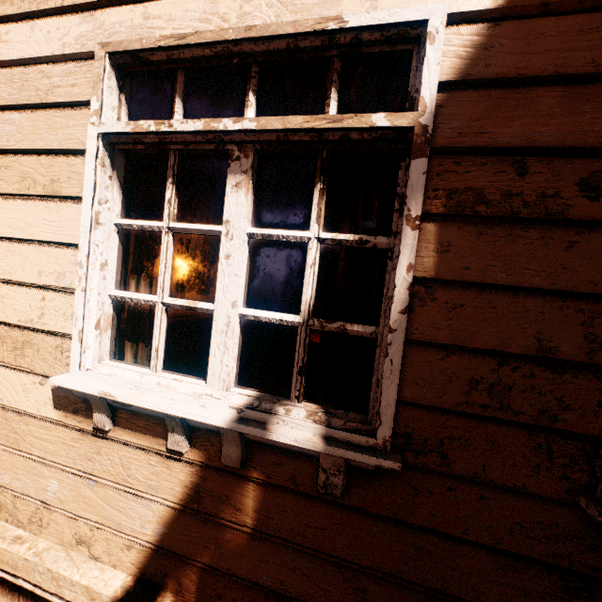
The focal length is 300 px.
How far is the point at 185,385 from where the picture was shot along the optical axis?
128cm

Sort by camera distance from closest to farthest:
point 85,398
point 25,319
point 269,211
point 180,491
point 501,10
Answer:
point 501,10
point 180,491
point 85,398
point 25,319
point 269,211

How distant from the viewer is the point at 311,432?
1.09 m

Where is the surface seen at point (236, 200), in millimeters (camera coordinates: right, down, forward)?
(-264, -410, 1232)

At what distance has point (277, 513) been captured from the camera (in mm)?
1177

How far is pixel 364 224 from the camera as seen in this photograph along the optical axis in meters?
1.22

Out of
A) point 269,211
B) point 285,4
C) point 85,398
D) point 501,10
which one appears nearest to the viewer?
point 501,10

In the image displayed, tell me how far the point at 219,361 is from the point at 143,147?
1.01 metres

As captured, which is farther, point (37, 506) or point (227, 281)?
point (37, 506)

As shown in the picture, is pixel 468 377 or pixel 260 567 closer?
pixel 468 377

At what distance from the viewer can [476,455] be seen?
0.99 metres

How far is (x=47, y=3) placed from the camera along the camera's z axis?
4.61 ft

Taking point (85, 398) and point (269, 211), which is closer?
point (85, 398)

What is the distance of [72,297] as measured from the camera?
1424mm

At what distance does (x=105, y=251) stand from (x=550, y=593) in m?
2.10

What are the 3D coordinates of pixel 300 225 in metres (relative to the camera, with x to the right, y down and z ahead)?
(-0.01, -1.98, 7.88)

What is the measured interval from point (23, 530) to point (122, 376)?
104cm

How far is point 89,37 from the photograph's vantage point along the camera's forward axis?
1.35 meters

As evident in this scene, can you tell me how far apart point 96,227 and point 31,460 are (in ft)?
4.02

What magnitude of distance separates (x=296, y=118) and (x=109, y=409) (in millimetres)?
1426

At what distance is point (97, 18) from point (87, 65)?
21cm

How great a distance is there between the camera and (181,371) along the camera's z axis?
4113 millimetres

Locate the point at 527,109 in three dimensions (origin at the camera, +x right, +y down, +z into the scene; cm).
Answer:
(71, -60, 94)
